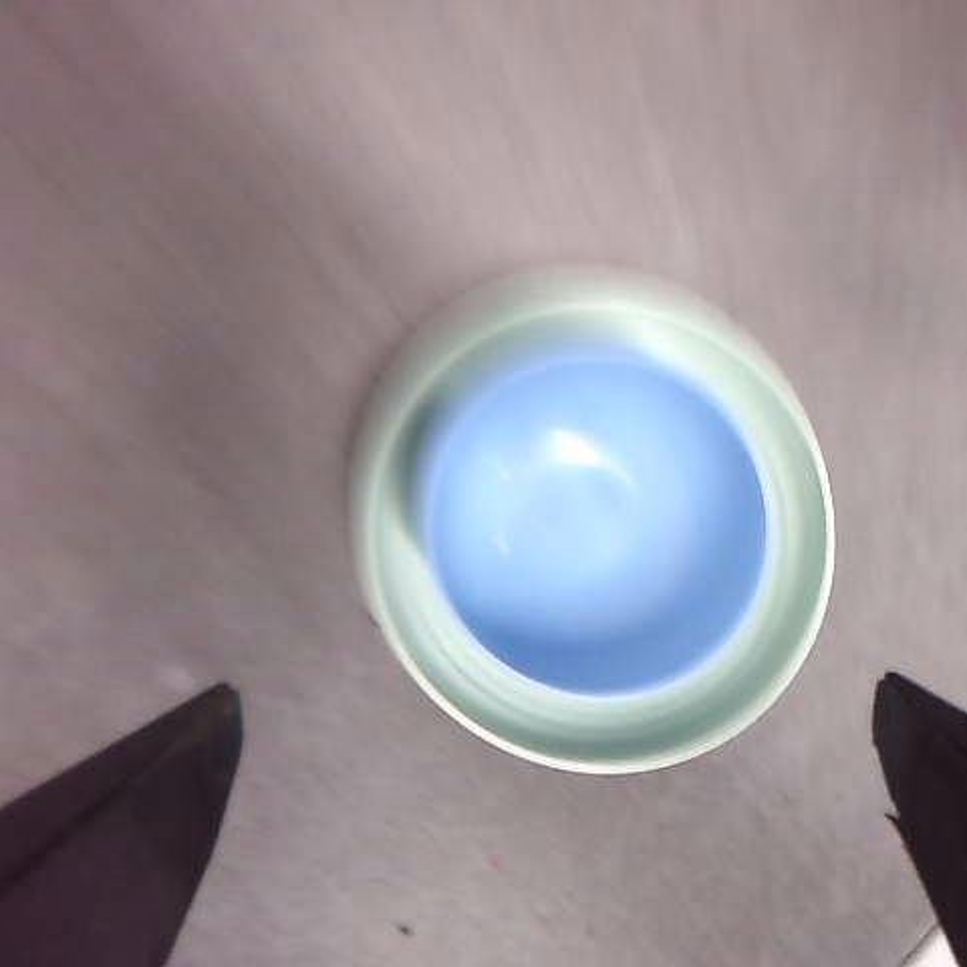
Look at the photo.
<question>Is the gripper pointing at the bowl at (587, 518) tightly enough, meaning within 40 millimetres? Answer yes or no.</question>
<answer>No</answer>
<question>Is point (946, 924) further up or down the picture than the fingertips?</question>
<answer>Down</answer>
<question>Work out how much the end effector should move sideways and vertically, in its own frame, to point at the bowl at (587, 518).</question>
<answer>Right by 10 millimetres and down by 83 millimetres</answer>
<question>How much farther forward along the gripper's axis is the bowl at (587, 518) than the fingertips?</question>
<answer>262 millimetres</answer>
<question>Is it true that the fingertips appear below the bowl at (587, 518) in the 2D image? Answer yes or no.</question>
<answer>Yes</answer>
